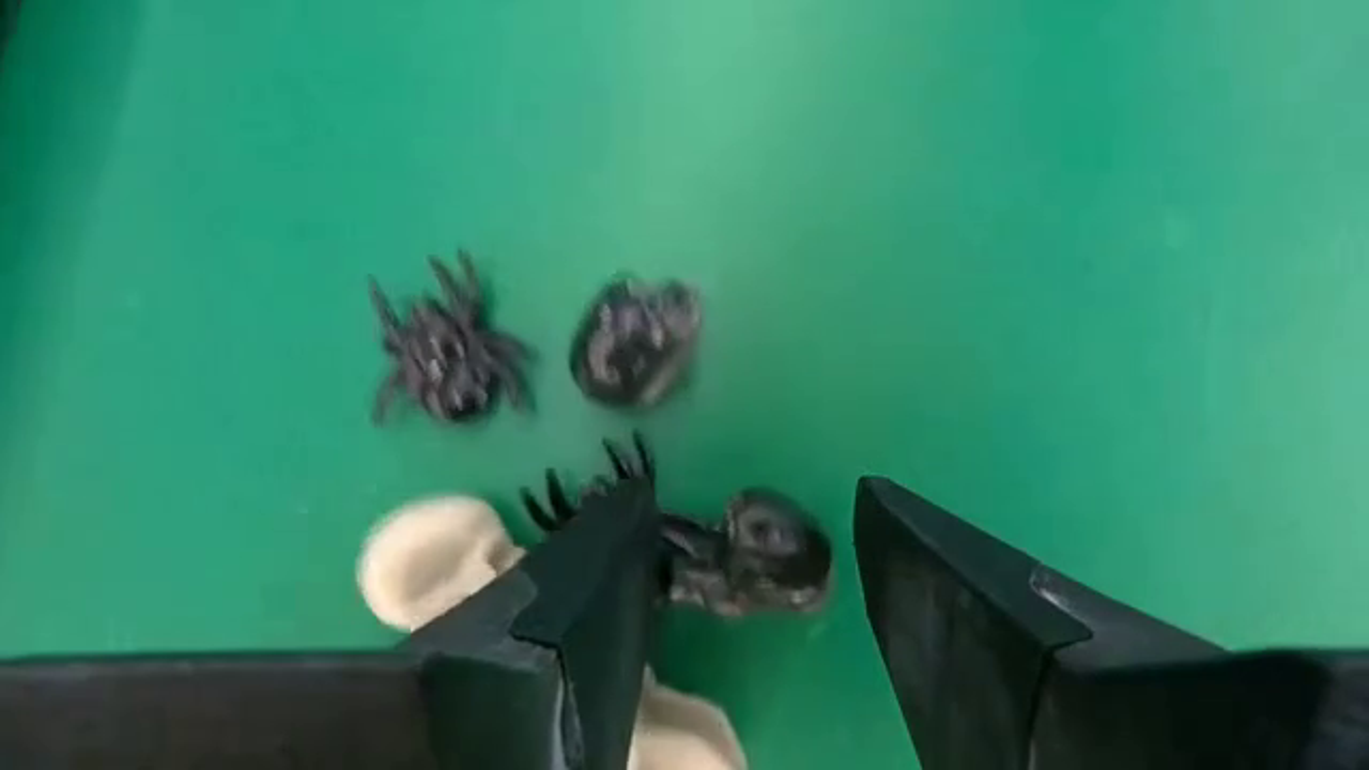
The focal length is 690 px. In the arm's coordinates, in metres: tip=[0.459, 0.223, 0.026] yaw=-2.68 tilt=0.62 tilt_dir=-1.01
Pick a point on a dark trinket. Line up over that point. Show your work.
Dark trinket: at (747, 550)
Going straight down, the gripper lands at: (755, 510)
Gap right in the picture ≈ -0.001 m
Gap up in the picture ≈ -0.006 m
Picture right, in the arm's axes = (cos(yaw), sin(yaw)) = (cos(-2.68), sin(-2.68)) = (-0.895, -0.445)
Picture up, in the arm's axes = (-sin(yaw), cos(yaw)) = (0.445, -0.895)
Move = gap right * picture right + gap up * picture up = -0.001 * (-0.895, -0.445) + (-0.006) * (0.445, -0.895) = (-0.002, 0.006) m
Target = tip + move = (0.459, 0.223) + (-0.002, 0.006) = (0.457, 0.229) m
Length of the move = sqrt((-0.002)^2 + 0.006^2) = 0.006 m
Lined up already (within 0.02 m)? 0.006 < 0.02, so yes
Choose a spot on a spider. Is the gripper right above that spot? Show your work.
Spider: at (445, 351)
Going straight down, the gripper lands at: (755, 510)
Gap right in the picture ≈ -0.048 m
Gap up in the picture ≈ 0.025 m
Picture right, in the arm's axes = (cos(yaw), sin(yaw)) = (cos(-2.68), sin(-2.68)) = (-0.895, -0.445)
Picture up, in the arm's axes = (-sin(yaw), cos(yaw)) = (0.445, -0.895)
Move = gap right * picture right + gap up * picture up = -0.048 * (-0.895, -0.445) + 0.025 * (0.445, -0.895) = (0.054, -0.001) m
Target = tip + move = (0.459, 0.223) + (0.054, -0.001) = (0.513, 0.222) m
Length of the move = sqrt(0.054^2 + (-0.001)^2) = 0.054 m
Lined up (within 0.02 m)? 0.054 >= 0.02, so no
